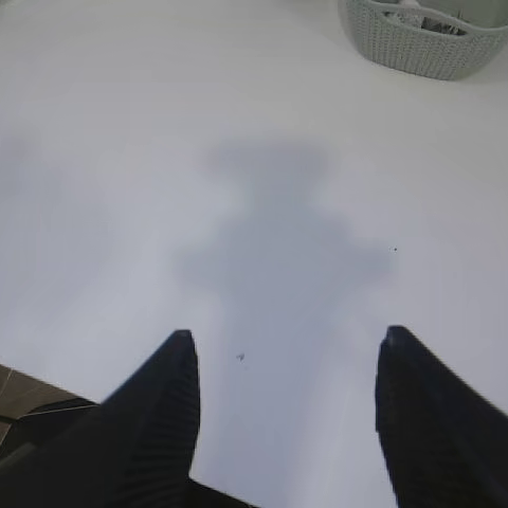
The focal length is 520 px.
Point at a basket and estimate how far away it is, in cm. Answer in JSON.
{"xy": [394, 36], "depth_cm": 43.2}
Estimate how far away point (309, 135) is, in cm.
48.0
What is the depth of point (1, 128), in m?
0.495
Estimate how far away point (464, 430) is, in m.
0.077
